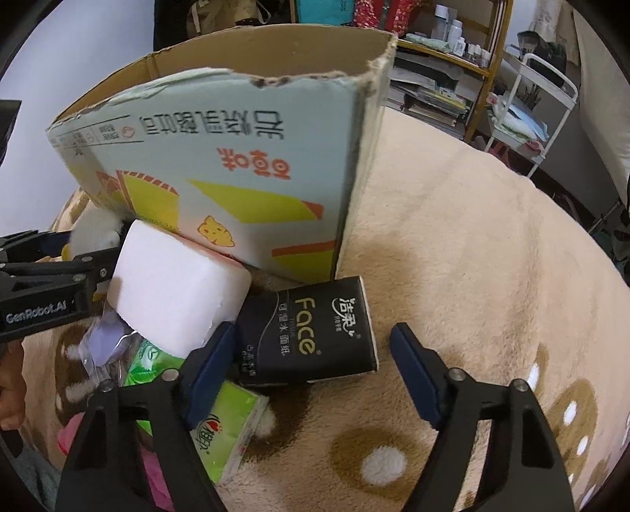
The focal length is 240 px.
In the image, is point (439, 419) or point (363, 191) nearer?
point (439, 419)

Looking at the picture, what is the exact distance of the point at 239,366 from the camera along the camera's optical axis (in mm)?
100

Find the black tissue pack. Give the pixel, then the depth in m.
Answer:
[311,331], 0.102 m

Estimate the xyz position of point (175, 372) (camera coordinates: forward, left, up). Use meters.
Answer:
(0.068, 0.048, -0.039)

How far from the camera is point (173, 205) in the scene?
4.19 inches

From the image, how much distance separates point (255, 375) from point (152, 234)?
82 millimetres

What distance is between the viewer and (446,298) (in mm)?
133

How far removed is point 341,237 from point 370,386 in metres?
0.081

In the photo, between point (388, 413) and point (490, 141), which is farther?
point (490, 141)

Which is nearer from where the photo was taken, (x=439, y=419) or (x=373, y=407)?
(x=439, y=419)

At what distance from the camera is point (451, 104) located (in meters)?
0.602

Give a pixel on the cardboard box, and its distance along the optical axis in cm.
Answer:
(236, 173), 7.3 cm

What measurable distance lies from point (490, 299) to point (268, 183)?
0.154m

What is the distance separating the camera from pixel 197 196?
9.3cm

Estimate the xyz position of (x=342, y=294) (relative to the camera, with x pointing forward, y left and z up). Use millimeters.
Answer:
(108, -13, -15)

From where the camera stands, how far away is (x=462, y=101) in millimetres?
590

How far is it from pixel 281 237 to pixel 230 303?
0.036 m

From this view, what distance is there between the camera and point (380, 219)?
16.0 centimetres

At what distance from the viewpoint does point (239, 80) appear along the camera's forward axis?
4.3 cm
